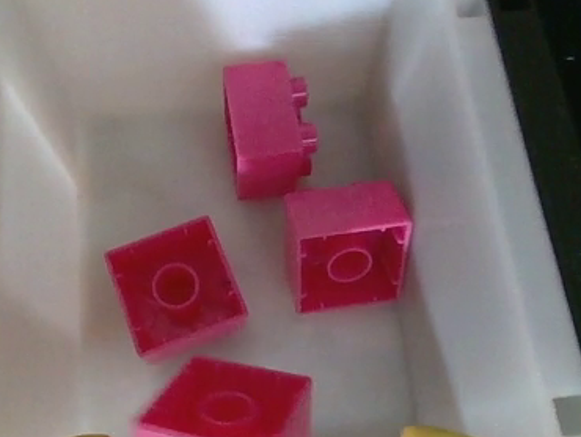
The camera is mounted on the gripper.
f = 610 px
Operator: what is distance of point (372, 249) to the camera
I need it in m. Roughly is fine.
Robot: 0.17 metres
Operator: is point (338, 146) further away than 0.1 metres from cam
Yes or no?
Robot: yes
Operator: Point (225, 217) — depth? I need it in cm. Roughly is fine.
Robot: 20 centimetres
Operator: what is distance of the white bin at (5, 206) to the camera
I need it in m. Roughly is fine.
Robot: 0.13 metres
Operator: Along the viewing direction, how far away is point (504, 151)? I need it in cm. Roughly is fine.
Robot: 13 centimetres
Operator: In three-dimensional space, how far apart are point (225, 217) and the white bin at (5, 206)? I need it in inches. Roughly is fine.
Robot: 3 inches
